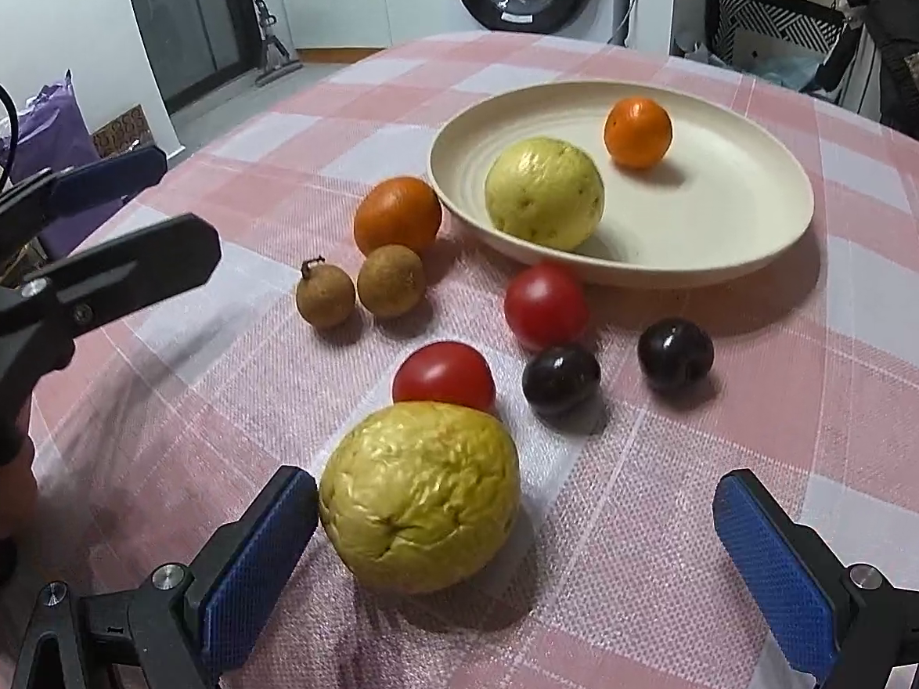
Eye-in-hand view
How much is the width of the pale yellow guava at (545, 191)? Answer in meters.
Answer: 0.048 meters
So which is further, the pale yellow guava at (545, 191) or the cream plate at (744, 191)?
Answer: the cream plate
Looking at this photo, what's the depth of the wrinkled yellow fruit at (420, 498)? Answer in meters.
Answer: 0.094 meters
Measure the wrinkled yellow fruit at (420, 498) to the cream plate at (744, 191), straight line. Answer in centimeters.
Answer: 22.8 centimeters
